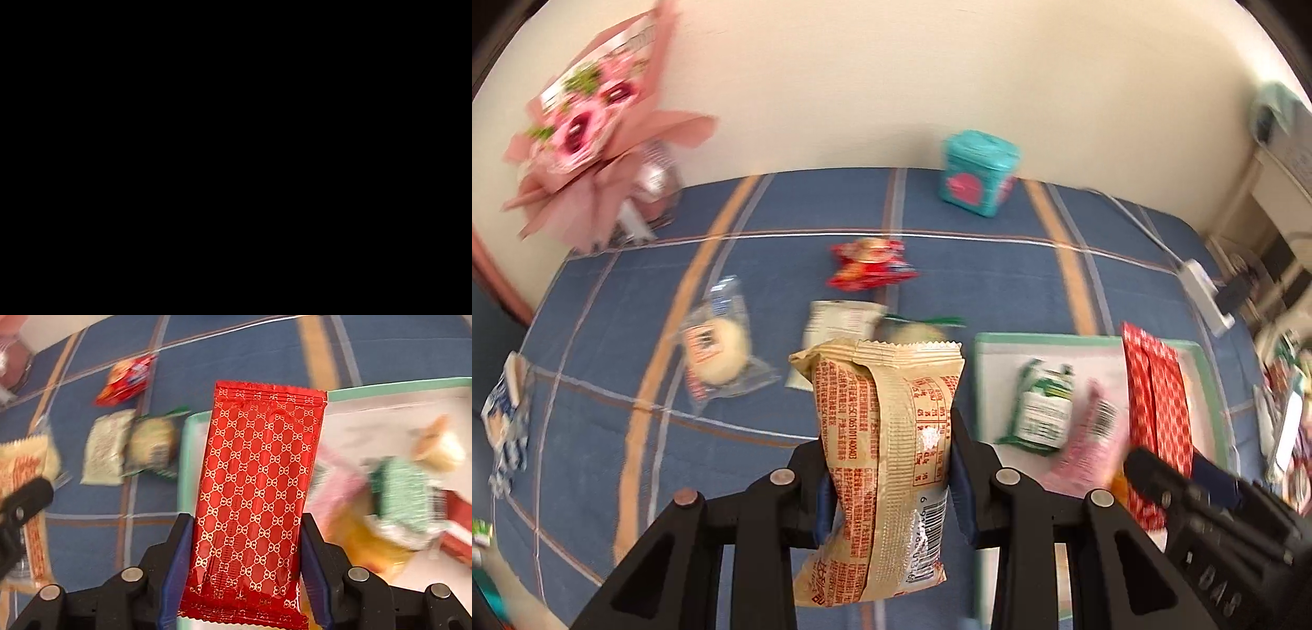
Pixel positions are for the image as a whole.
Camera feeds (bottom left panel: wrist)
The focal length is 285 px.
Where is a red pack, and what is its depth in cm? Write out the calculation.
Pixel: (260, 490)
Endpoints: (196, 498), (303, 509)
Size in pixels = sqrt((303 - 196)^2 + (509 - 498)^2) = 108 px
Actual size ≈ 4.3 cm
Distance = focal length * actual size / size in pixels = 285 * 4.3 / 108 = 11.3 cm
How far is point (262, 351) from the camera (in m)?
0.312
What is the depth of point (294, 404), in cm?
12.6
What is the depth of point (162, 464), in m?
0.262
